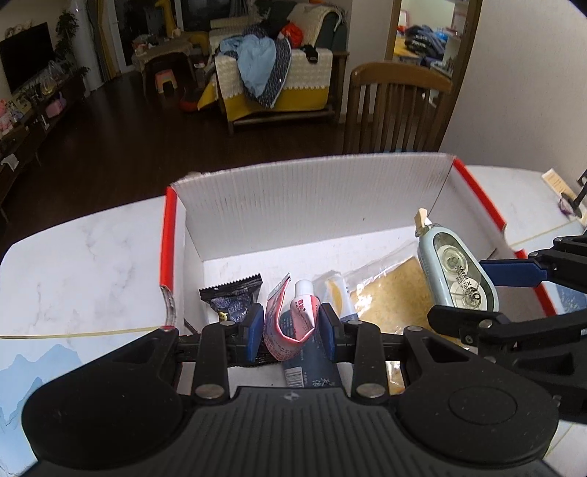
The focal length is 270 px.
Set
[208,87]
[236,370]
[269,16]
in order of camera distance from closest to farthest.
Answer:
[236,370] < [208,87] < [269,16]

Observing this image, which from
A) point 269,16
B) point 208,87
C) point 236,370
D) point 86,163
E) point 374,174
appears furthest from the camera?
point 269,16

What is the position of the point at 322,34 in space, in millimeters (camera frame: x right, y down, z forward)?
(200, -1312, 1338)

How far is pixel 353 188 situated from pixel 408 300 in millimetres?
115

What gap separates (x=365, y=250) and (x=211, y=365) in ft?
0.829

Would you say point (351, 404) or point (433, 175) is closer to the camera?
point (351, 404)

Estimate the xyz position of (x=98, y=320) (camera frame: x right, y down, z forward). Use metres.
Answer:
(-0.212, 0.083, 0.240)

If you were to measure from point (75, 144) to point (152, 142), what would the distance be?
1044 millimetres

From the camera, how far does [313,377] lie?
188mm

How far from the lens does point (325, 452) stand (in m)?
0.041

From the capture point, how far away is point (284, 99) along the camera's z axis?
1536 mm

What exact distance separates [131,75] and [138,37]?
921 mm

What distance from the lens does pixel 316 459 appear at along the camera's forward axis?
1.55 inches

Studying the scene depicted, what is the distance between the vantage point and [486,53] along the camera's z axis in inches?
22.35

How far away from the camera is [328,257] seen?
293mm

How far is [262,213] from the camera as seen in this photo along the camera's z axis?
254 mm

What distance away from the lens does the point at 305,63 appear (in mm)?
1368

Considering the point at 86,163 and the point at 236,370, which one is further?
the point at 86,163

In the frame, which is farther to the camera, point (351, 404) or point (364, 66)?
point (364, 66)

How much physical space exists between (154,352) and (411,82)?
3.367 feet

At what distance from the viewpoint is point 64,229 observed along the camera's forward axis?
1.034 feet

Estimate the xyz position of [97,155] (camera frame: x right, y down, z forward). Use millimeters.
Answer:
(-1552, -716, 1718)

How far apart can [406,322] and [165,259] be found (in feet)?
0.608
